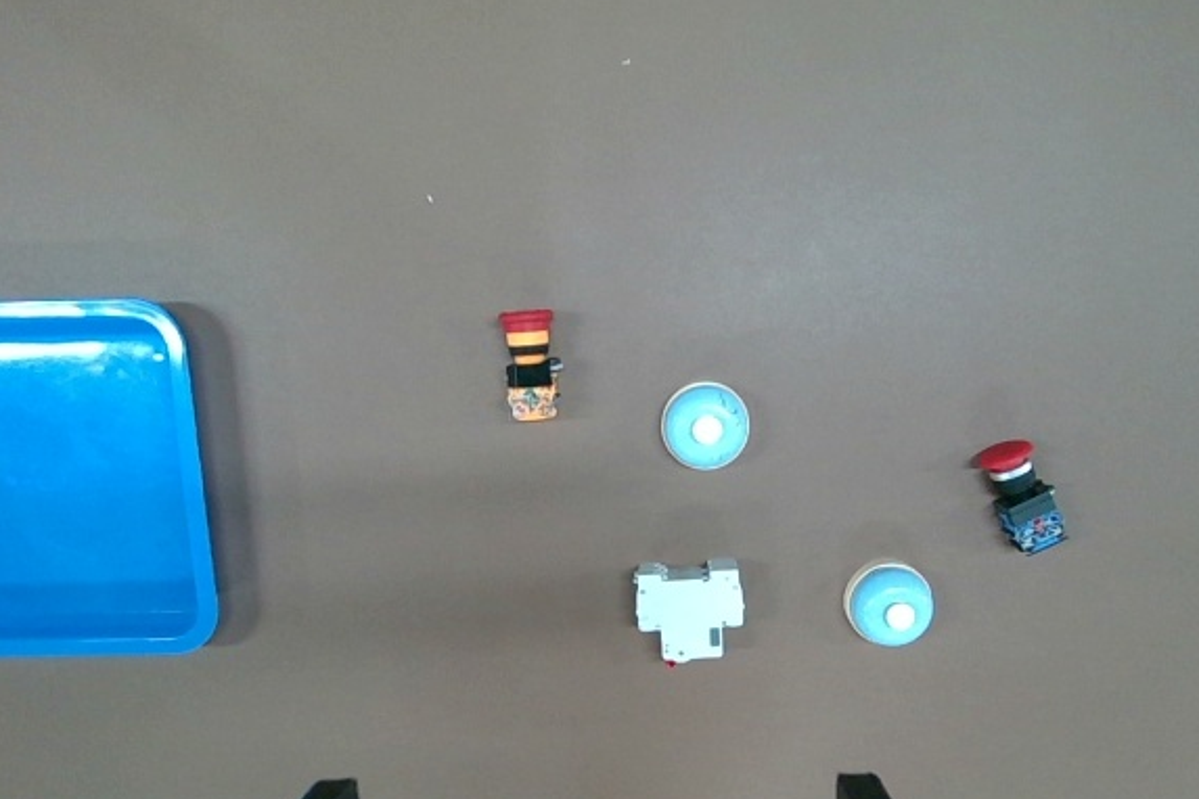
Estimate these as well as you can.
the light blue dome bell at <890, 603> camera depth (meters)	0.582
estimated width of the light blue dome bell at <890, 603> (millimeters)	62
